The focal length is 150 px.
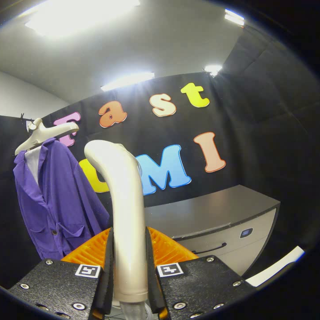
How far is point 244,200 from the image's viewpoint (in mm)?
469

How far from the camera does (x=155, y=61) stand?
235.5cm

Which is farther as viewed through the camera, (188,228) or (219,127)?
(219,127)

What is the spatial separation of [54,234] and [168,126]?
972 millimetres

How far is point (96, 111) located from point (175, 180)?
868mm

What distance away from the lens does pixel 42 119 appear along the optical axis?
99.7 centimetres

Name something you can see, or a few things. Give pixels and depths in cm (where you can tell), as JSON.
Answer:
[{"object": "garment steamer", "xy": [126, 209], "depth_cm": 11.9}, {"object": "white hanger", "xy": [43, 133]}, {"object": "white garment", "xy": [33, 162], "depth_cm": 41.1}, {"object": "purple jacket", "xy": [59, 200], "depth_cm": 38.7}, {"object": "grey table", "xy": [217, 213], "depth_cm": 45.2}]

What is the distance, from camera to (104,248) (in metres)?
0.085

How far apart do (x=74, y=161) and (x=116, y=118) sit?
715 millimetres

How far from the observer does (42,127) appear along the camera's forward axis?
1.529ft

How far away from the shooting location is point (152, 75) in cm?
272.5

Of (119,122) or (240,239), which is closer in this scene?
(240,239)

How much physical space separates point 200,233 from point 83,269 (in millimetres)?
397

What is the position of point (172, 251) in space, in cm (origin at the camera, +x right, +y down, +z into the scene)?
(1.3, 7.4, 8.5)

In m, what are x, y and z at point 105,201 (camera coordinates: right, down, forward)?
(-0.378, 0.339, 0.937)

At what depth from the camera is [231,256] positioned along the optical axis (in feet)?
1.147

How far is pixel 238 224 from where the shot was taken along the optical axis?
1.187 feet

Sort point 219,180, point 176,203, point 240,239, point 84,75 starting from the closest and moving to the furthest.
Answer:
point 240,239
point 176,203
point 219,180
point 84,75
